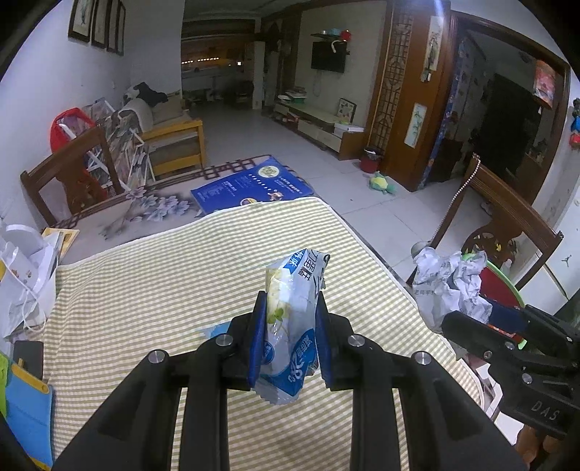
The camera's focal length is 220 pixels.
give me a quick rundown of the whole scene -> Black robot gripper fingers reach over a dining table with a striped cover, with a crumpled blue and white wrapper at their tips. Wooden chairs stand around the table, and a second gripper shows at the right edge near some crumpled whitish material. Behind it is a home interior with a tiled floor, a wooden door and a living area.
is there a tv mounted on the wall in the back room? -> Yes, there's a dark screen mounted on the far wall.
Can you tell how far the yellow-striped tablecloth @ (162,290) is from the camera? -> Around 321 mm.
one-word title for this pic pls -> Gripping
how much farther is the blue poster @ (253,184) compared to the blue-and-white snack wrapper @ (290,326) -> About 435 mm.
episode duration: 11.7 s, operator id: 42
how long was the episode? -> The episode lasted 11.7 s.
